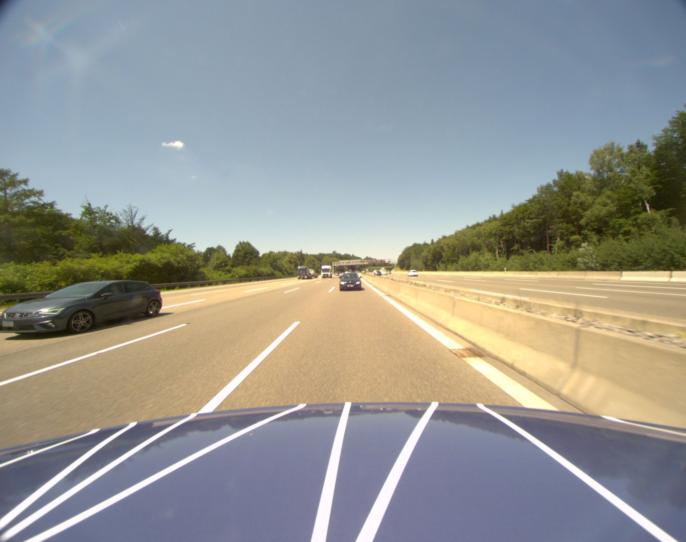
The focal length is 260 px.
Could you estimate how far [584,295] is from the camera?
43.8 ft

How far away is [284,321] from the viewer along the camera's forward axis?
8821 millimetres

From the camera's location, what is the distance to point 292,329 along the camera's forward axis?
7548 mm

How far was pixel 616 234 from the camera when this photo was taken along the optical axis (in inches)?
1730

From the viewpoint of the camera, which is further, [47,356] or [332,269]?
[332,269]

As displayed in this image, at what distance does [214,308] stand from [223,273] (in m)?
41.7

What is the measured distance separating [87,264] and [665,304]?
1544 inches

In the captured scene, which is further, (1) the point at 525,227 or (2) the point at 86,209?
(1) the point at 525,227

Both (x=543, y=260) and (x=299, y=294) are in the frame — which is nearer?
(x=299, y=294)

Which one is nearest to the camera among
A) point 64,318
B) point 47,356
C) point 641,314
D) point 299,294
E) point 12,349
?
point 47,356

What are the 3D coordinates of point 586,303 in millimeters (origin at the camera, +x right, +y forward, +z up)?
(10505, 10850, -1398)

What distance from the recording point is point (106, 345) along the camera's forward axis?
21.3ft

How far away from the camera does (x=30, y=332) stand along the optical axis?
23.1 feet

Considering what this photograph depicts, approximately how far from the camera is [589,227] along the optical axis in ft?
181

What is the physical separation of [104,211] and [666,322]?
64560mm

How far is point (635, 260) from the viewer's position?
36.4 metres

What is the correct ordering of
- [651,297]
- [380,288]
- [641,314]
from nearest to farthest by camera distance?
[641,314], [651,297], [380,288]

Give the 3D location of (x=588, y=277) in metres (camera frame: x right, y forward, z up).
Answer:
(25.24, 25.86, -0.66)

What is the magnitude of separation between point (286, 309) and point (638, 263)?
51216mm

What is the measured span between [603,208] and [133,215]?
3454 inches

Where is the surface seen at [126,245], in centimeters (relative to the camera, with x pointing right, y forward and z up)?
(-4020, 4865, 474)

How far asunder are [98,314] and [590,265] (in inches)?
2271

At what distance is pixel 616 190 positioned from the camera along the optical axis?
142ft
